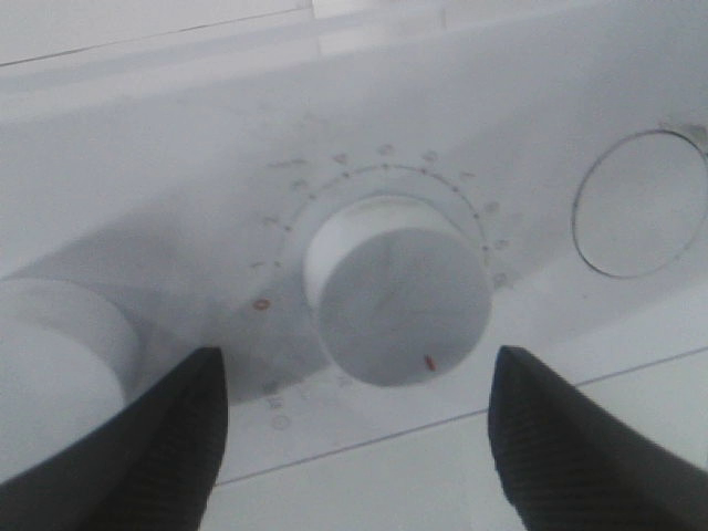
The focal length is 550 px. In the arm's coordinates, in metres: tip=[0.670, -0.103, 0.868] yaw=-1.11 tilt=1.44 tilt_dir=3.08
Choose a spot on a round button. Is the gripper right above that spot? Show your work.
Round button: pixel (642, 204)
Going straight down, the gripper lands at: (401, 375)
Error right in the image: about -0.024 m, after correcting for the viewing angle (in raw pixels, the point is right of the landing spot)
Error up in the image: about -0.001 m
Image right, in the arm's axes = (cos(yaw), sin(yaw)) = (cos(-1.11), sin(-1.11)) = (0.445, -0.896)
Image up, in the arm's axes = (-sin(yaw), cos(yaw)) = (0.896, 0.445)
Move = error right * image right + error up * image up = -0.024 * (0.445, -0.896) + (-0.001) * (0.896, 0.445) = (-0.012, 0.021) m
New position = tip + move = (0.670, -0.103) + (-0.012, 0.021) = (0.658, -0.082) m
Length of the move = sqrt((-0.012)^2 + 0.021^2) = 0.024 m
Lined up (within 0.02 m)? 0.024 >= 0.02, so no
